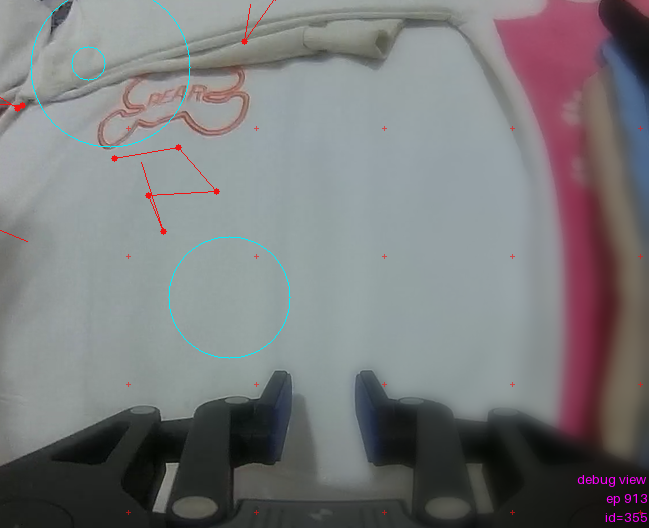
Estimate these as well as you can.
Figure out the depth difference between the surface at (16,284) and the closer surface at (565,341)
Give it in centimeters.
9.0
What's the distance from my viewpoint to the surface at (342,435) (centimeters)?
16.8
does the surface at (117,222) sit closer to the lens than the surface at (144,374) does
No.
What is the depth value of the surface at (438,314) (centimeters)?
18.3
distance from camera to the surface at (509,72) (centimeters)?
22.7
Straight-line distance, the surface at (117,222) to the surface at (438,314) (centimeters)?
19.9
